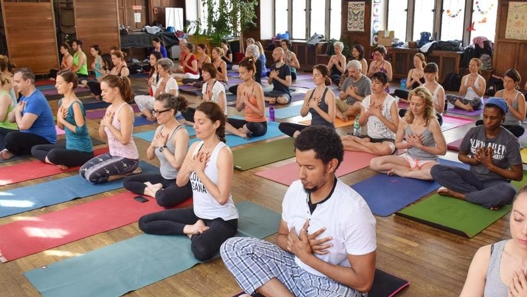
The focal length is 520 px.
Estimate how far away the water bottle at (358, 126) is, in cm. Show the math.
Edge pixels: (357, 114), (357, 136)
Actual span ≈ 25.1 cm
Span in pixels = 136 − 114 = 22 px
Depth = focal length × actual span / span in pixels = 520 × 25.1 / 22 = 593.3 cm
